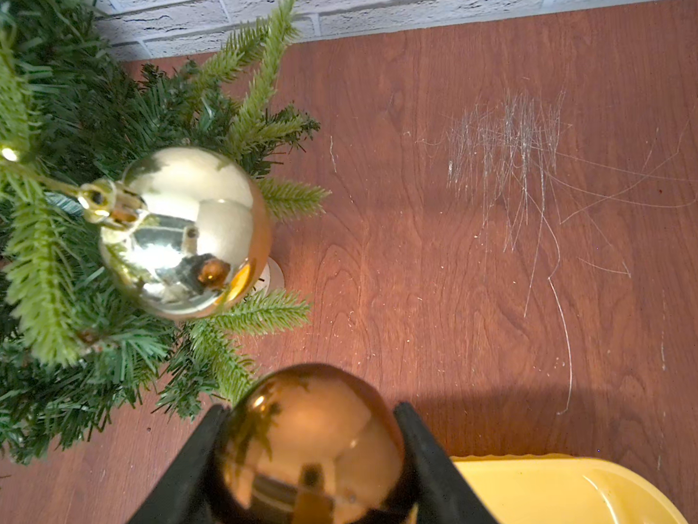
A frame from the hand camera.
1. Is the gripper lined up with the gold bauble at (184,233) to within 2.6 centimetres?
No.
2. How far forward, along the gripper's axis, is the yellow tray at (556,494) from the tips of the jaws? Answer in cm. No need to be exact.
9 centimetres.
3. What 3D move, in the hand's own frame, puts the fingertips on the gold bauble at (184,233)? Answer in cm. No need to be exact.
Left by 4 centimetres, up by 5 centimetres, forward by 3 centimetres.
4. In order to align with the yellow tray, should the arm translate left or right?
Right.
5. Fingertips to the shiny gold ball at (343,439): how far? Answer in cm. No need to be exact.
3 centimetres.
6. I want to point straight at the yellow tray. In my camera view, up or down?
Down.
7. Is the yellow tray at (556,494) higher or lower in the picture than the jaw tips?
Lower.
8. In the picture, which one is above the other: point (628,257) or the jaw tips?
Point (628,257).
